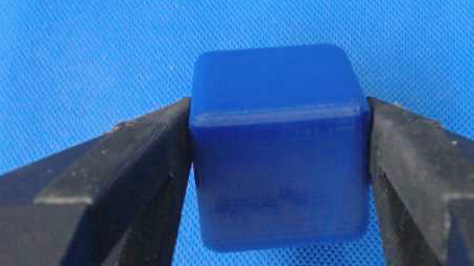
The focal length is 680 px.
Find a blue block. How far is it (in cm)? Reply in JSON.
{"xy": [281, 115], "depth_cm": 13.8}
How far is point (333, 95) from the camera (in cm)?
14.2
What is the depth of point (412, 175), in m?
0.107
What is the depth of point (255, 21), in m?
0.211
